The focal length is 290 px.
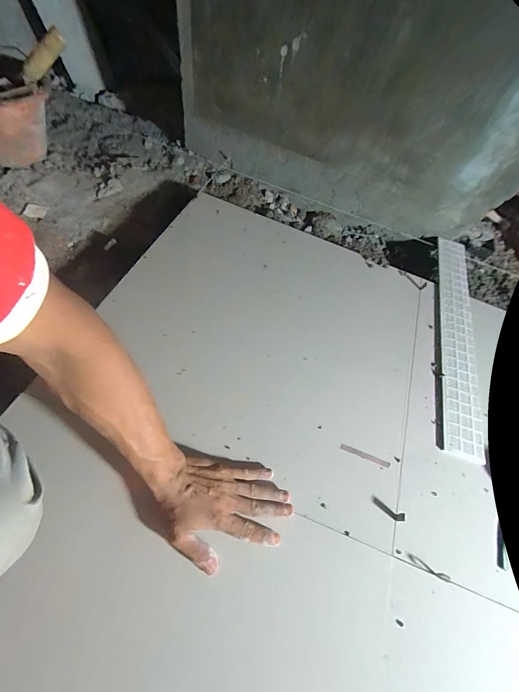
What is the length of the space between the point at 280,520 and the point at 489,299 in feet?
2.396

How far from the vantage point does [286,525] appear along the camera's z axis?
1.409ft

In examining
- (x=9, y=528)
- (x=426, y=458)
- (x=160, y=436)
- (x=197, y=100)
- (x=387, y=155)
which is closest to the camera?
(x=9, y=528)

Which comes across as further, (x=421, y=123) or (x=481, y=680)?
(x=421, y=123)

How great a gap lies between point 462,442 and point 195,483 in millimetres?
454

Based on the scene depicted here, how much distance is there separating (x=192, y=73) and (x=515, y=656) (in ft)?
4.099

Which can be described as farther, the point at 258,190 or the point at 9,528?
the point at 258,190

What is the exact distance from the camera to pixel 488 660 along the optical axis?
381mm

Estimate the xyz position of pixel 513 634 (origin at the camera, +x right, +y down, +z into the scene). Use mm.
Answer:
(348, 395, 401)

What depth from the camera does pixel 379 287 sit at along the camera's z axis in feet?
2.147

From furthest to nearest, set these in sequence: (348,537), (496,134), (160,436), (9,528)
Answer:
(496,134), (348,537), (160,436), (9,528)

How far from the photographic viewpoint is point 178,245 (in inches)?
26.43

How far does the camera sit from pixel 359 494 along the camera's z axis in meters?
0.454

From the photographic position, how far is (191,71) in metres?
0.720

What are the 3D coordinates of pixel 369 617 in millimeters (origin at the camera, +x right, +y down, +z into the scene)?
(150, 372, 402)

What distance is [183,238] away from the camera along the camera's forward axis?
2.238 feet

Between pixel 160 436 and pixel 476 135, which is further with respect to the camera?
pixel 476 135

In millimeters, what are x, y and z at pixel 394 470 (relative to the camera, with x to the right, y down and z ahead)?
(219, 203, 476)

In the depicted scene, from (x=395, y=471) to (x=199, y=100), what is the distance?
0.992 meters

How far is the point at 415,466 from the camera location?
1.586 feet

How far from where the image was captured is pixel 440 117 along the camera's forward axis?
58.8cm

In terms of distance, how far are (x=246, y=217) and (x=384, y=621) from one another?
0.794 m

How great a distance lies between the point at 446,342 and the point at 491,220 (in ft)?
1.773
